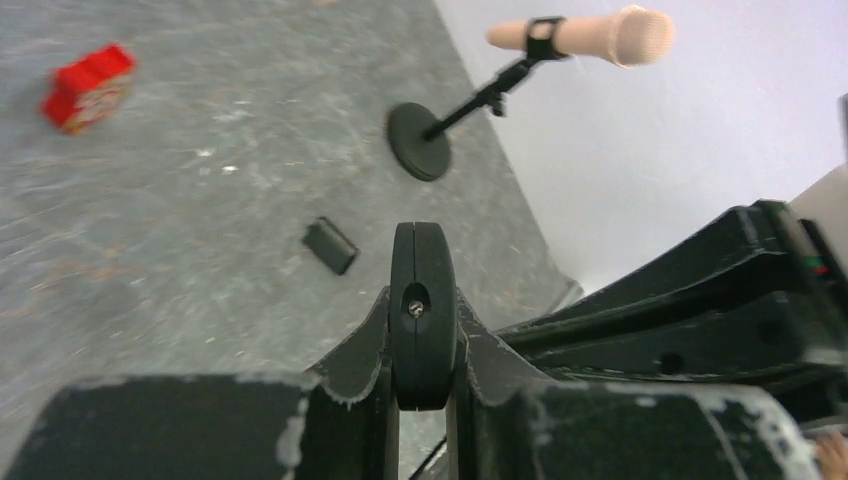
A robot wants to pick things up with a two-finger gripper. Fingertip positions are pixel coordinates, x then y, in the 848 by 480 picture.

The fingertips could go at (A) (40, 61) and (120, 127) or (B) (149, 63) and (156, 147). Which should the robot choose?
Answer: A

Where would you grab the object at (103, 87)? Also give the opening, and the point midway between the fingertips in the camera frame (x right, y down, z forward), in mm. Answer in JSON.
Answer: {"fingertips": [[49, 53], [128, 125]], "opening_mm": 61, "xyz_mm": [-239, -105, 300]}

